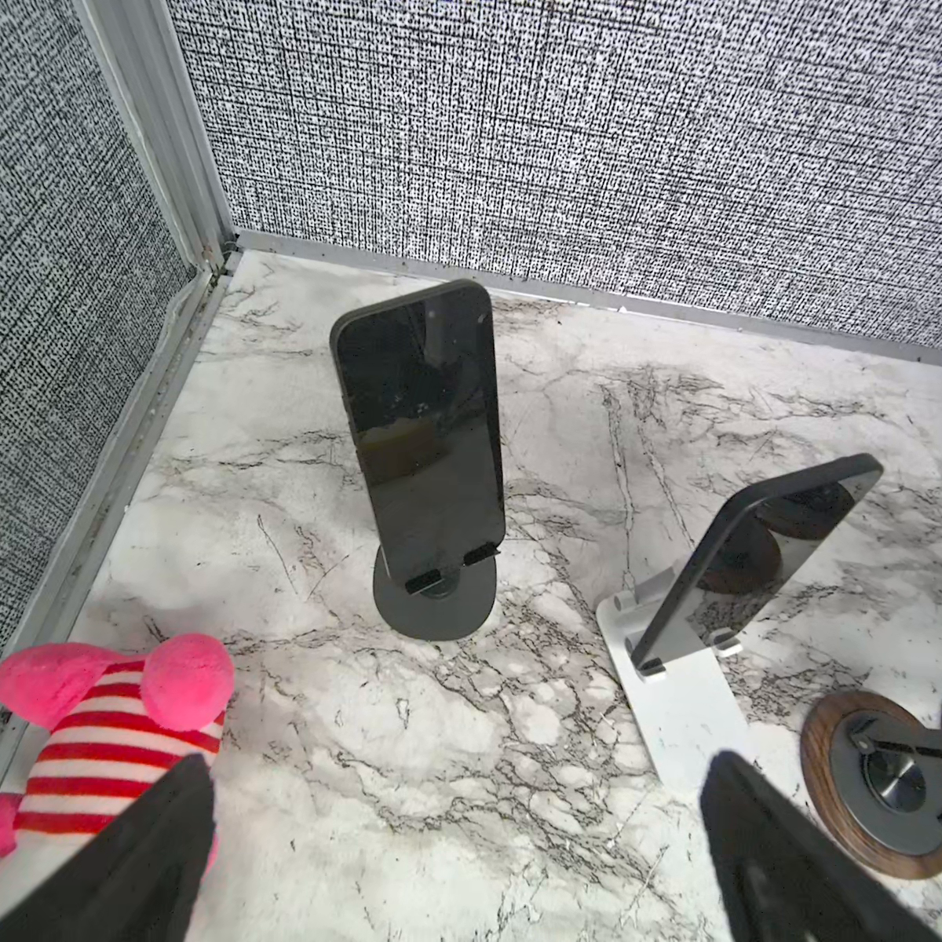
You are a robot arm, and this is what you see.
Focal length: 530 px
The phone at pixel [414, 348] has a width of 2.8 inches.
Measured from the camera, the farther of the white stand and the pink striped plush toy is the white stand.
The phone at pixel [414, 348] has a depth from the camera of 8.7 inches.
